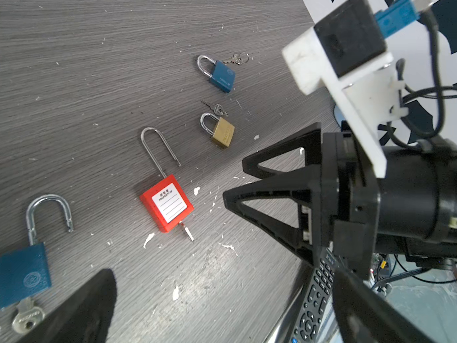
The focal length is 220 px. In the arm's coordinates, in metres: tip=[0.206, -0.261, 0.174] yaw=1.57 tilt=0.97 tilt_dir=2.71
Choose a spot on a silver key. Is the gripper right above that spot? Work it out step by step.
Silver key: at (30, 316)
Going straight down, the gripper lands at: (135, 266)
Gap right in the picture ≈ -0.076 m
Gap up in the picture ≈ -0.030 m
Picture right, in the arm's axes = (cos(yaw), sin(yaw)) = (cos(1.57), sin(1.57)) = (0.001, 1.000)
Picture up, in the arm's axes = (-sin(yaw), cos(yaw)) = (-1.000, 0.001)
Move = gap right * picture right + gap up * picture up = -0.076 * (0.001, 1.000) + (-0.030) * (-1.000, 0.001) = (0.030, -0.076) m
New position = tip + move = (0.206, -0.261) + (0.030, -0.076) = (0.236, -0.337) m
Distance to move = sqrt(0.030^2 + (-0.076)^2) = 0.082 m
Lined up (within 0.02 m)? 0.082 >= 0.02, so no
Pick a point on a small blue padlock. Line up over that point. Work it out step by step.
Small blue padlock: at (223, 77)
Going straight down, the gripper lands at: (135, 266)
Gap right in the picture ≈ 0.092 m
Gap up in the picture ≈ 0.241 m
Picture right, in the arm's axes = (cos(yaw), sin(yaw)) = (cos(1.57), sin(1.57)) = (0.001, 1.000)
Picture up, in the arm's axes = (-sin(yaw), cos(yaw)) = (-1.000, 0.001)
Move = gap right * picture right + gap up * picture up = 0.092 * (0.001, 1.000) + 0.241 * (-1.000, 0.001) = (-0.241, 0.092) m
New position = tip + move = (0.206, -0.261) + (-0.241, 0.092) = (-0.035, -0.169) m
Distance to move = sqrt((-0.241)^2 + 0.092^2) = 0.258 m
Lined up already (within 0.02 m)? 0.258 >= 0.02, so no
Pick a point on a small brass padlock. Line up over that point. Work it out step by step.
Small brass padlock: at (221, 134)
Going straight down, the gripper lands at: (135, 266)
Gap right in the picture ≈ 0.092 m
Gap up in the picture ≈ 0.154 m
Picture right, in the arm's axes = (cos(yaw), sin(yaw)) = (cos(1.57), sin(1.57)) = (0.001, 1.000)
Picture up, in the arm's axes = (-sin(yaw), cos(yaw)) = (-1.000, 0.001)
Move = gap right * picture right + gap up * picture up = 0.092 * (0.001, 1.000) + 0.154 * (-1.000, 0.001) = (-0.154, 0.092) m
New position = tip + move = (0.206, -0.261) + (-0.154, 0.092) = (0.052, -0.169) m
Distance to move = sqrt((-0.154)^2 + 0.092^2) = 0.179 m
Lined up already (within 0.02 m)? 0.179 >= 0.02, so no
